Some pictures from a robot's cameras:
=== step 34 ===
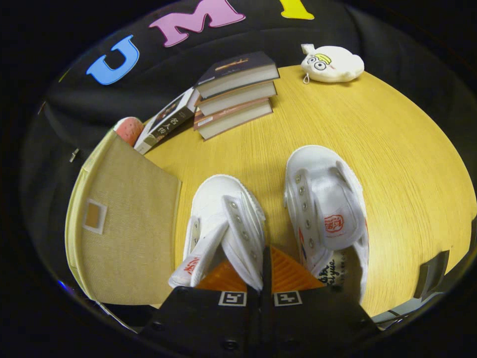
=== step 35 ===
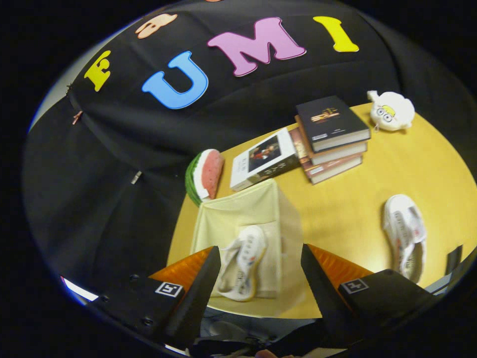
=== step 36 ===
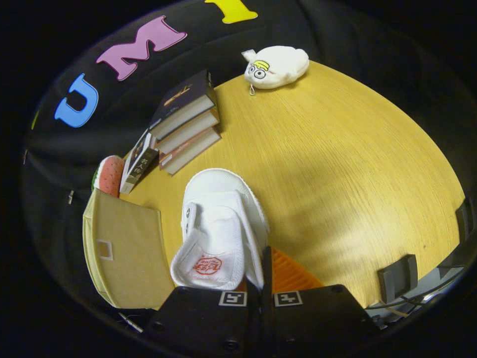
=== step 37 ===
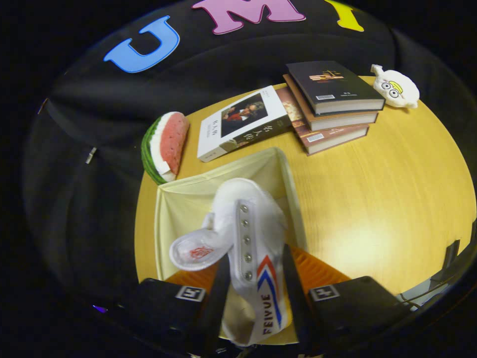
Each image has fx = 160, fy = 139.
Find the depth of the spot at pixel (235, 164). 201 millimetres
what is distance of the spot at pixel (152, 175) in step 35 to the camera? 1112 millimetres
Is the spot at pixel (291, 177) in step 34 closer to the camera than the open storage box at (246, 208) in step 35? Yes
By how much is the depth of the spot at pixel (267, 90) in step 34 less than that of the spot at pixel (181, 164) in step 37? 257 millimetres
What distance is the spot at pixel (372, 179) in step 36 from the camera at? 178 millimetres
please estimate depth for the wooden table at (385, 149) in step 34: 177 millimetres
